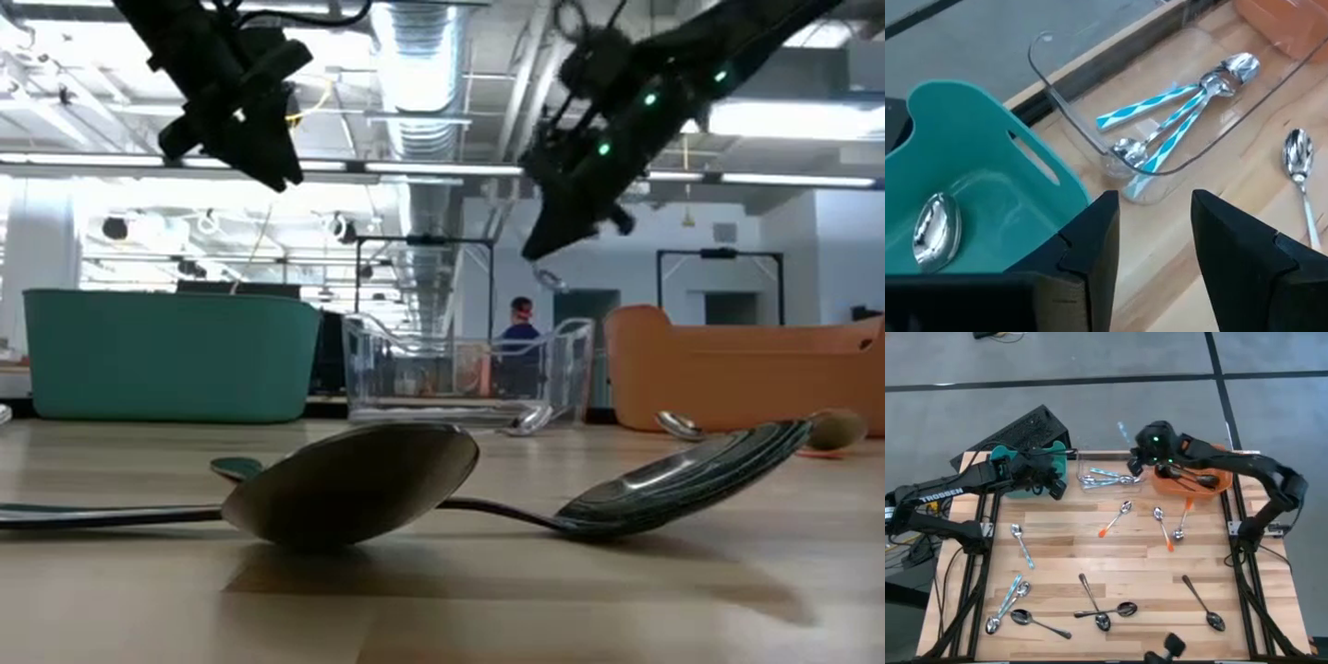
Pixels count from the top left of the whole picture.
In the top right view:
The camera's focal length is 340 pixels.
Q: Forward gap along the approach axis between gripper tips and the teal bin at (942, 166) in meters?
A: 0.187 meters.
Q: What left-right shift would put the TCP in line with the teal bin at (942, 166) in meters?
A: 0.175 meters to the left.
